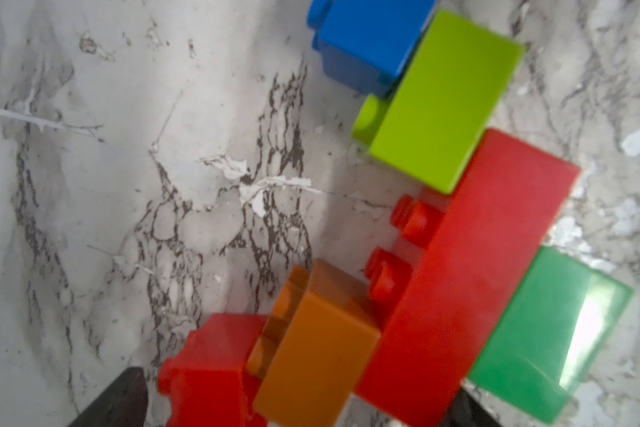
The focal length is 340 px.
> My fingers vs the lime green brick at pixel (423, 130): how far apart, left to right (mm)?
30 millimeters to the right
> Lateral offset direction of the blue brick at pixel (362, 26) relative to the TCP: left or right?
Right
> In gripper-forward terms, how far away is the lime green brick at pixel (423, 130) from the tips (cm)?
Roughly 0.7 centimeters
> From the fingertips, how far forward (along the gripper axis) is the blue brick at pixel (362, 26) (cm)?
Roughly 1.9 centimeters
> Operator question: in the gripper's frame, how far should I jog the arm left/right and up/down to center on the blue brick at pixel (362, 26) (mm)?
18 millimeters to the right, then 84 millimeters up
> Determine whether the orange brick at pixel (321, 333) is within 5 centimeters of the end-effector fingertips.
Yes
